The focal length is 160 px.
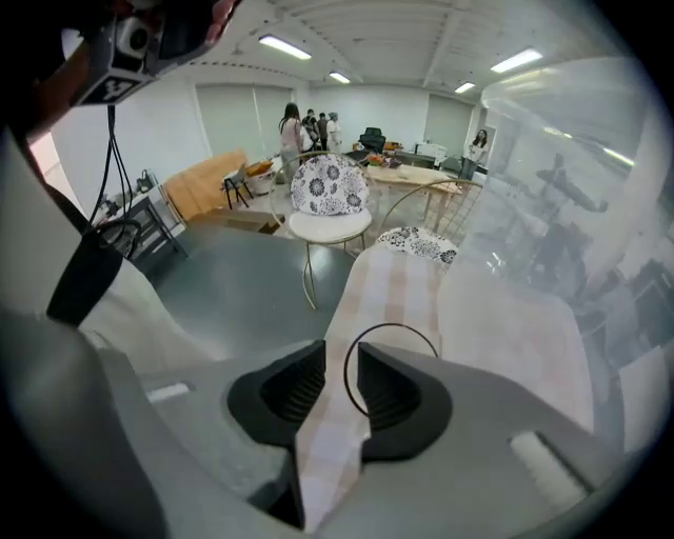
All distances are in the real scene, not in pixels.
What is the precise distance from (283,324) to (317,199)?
0.748 metres

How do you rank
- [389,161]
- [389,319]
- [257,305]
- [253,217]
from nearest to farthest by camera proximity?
[389,319] < [257,305] < [389,161] < [253,217]

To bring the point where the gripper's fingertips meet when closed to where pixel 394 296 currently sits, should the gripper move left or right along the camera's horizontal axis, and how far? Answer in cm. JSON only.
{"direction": "right", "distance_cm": 9.6}

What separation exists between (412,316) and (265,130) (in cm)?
547.7

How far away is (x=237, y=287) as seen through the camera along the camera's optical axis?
1079 mm

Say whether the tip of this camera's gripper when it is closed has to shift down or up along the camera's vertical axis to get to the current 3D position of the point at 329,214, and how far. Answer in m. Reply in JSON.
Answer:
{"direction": "up", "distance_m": 0.318}

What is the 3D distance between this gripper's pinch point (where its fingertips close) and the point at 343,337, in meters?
0.117

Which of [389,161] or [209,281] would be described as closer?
[209,281]

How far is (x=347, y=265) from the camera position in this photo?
1206 mm

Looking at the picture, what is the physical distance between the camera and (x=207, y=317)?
2.950ft

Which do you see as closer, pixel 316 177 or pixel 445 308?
pixel 445 308

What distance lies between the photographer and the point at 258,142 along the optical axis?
3360 mm

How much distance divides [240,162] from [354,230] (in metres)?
3.788

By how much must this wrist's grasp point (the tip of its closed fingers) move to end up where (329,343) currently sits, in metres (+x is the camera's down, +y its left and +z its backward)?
(0.056, 0.010, -0.100)

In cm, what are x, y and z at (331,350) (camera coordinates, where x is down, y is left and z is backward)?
(11.6, 1.4, -20.1)

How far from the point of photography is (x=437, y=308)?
0.780 feet

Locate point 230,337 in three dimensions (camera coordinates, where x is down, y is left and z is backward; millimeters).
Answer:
(450, 692, -820)

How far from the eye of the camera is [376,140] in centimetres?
263.9

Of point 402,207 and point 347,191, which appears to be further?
point 402,207

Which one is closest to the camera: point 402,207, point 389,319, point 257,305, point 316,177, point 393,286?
point 389,319

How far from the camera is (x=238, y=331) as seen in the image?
85.2 cm

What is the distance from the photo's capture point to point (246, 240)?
4.818ft

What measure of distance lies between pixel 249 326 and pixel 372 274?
94.2cm

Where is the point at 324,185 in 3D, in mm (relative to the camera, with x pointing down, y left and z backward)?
(-432, 90, -809)

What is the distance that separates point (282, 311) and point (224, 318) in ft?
1.393

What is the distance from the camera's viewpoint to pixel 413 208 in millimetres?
2432

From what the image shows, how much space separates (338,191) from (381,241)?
417mm
